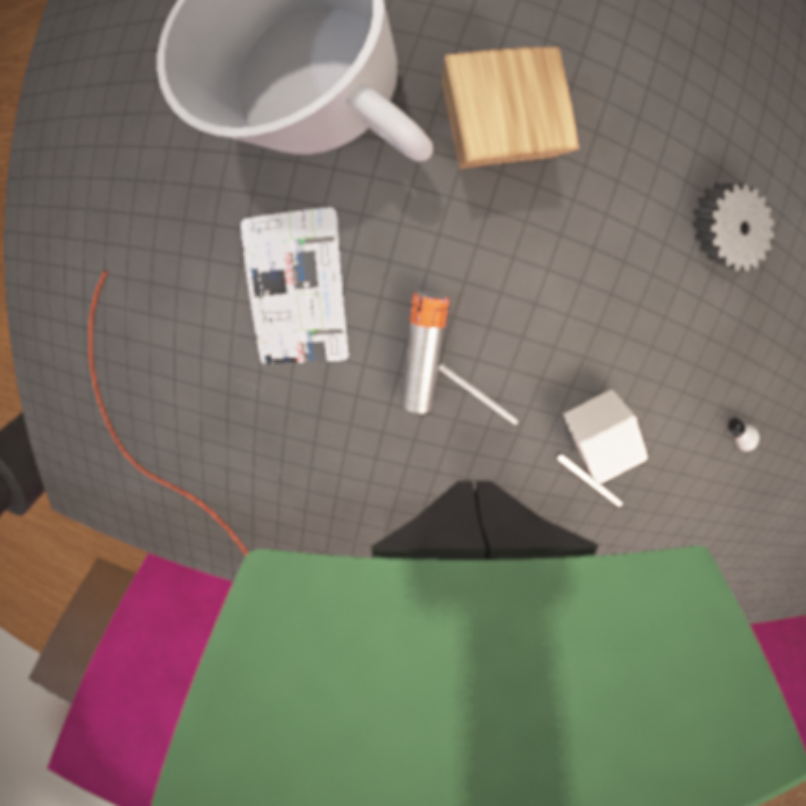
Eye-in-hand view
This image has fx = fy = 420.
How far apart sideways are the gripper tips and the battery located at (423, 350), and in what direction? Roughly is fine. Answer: left 21 millimeters
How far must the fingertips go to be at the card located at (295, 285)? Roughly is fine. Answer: 151 millimeters
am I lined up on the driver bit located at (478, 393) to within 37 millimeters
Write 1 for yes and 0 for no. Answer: 1
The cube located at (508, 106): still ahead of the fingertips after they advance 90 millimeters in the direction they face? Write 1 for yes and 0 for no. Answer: 0
